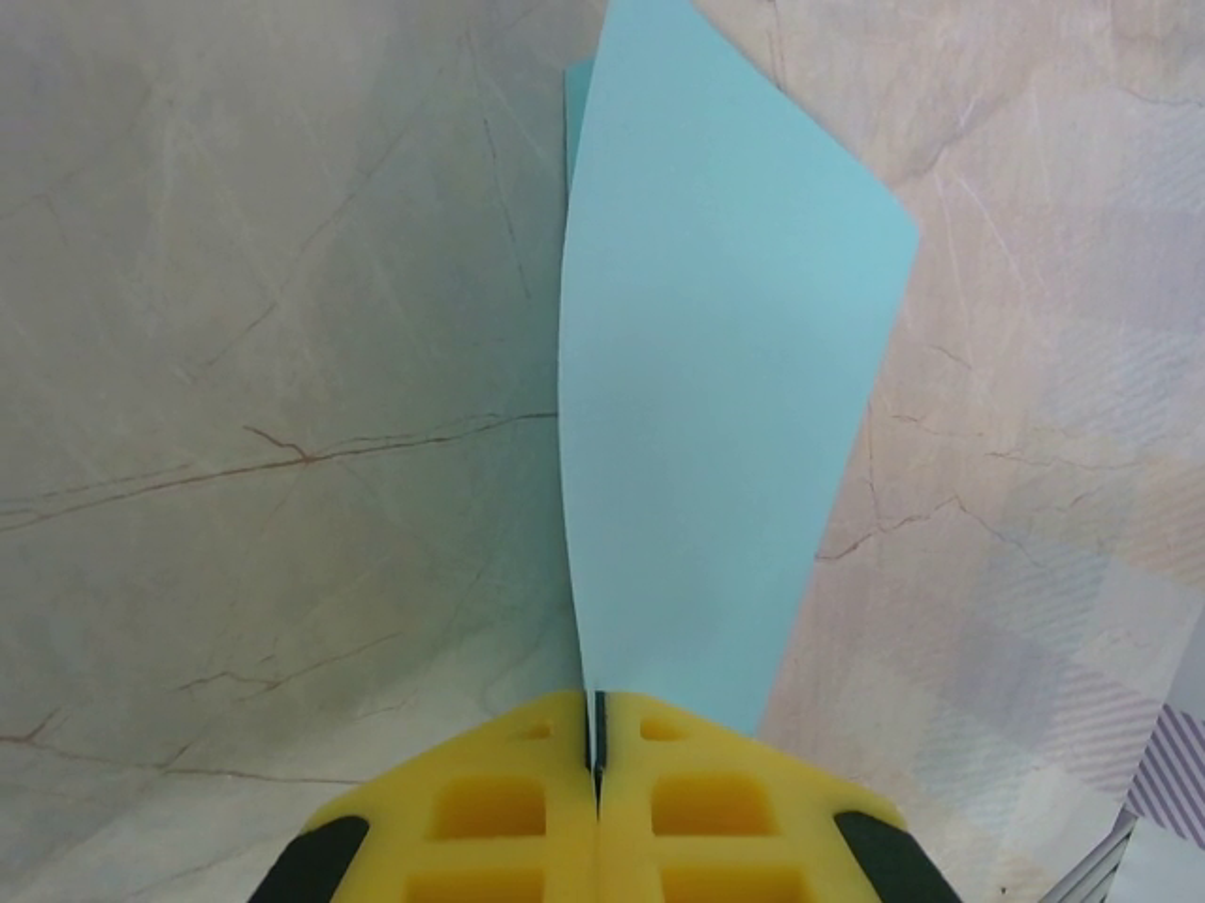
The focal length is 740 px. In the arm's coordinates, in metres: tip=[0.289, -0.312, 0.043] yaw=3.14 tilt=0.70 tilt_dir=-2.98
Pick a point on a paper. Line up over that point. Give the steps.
Paper: pixel (739, 258)
Going straight down, the gripper lands at: (490, 646)
Error right in the image ≈ 0.048 m
Error up in the image ≈ 0.053 m
Image right, in the arm's axes = (cos(yaw), sin(yaw)) = (cos(3.14), sin(3.14)) = (-1.000, 0.002)
Image up, in the arm's axes = (-sin(yaw), cos(yaw)) = (-0.002, -1.000)
Move = error right × image right + error up × image up = 0.048 × (-1.000, 0.002) + 0.053 × (-0.002, -1.000) = (-0.048, -0.053) m
New position = tip + move = (0.289, -0.312) + (-0.048, -0.053) = (0.241, -0.365) m
Distance to move = √((-0.048)² + (-0.053)²) = 0.072 m
Lined up before the move (within 0.02 m)? 0.072 ≥ 0.02, so no
